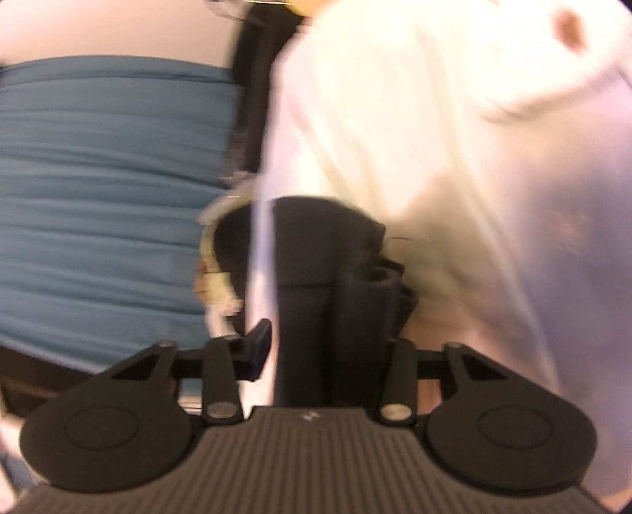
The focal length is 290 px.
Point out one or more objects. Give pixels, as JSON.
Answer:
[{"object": "black garment", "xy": [316, 277]}]

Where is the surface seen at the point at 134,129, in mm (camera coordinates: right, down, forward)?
(-916, -659, 1211)

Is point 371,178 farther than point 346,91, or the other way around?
point 346,91

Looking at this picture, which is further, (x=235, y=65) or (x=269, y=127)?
(x=235, y=65)

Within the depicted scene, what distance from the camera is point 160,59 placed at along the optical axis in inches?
46.53

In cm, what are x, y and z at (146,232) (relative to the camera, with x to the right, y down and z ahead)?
(-82.7, -12.4, 130.8)

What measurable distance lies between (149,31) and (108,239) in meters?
1.050

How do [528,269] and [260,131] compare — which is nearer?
[528,269]

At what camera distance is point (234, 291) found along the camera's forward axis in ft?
3.321

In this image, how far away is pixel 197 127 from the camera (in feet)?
4.449

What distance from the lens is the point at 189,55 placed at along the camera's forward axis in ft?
3.884

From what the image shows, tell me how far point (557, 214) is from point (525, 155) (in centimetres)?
3.4

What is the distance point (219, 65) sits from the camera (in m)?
1.310

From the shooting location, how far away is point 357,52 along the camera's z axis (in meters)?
0.250

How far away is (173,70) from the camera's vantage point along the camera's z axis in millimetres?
1233

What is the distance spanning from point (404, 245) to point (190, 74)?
64.45 inches

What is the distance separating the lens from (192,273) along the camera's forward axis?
1.426 m

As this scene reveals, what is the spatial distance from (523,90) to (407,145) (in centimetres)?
10.0
